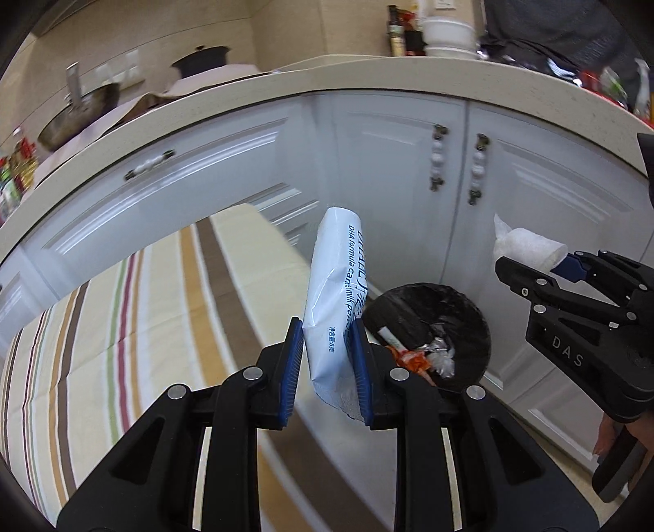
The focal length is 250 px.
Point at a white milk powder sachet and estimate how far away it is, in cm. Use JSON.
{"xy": [337, 294], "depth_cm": 13.0}
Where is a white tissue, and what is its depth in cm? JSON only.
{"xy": [536, 252], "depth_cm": 12.4}
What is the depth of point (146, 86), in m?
0.591
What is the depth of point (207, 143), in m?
0.448
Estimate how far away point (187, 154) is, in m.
0.433
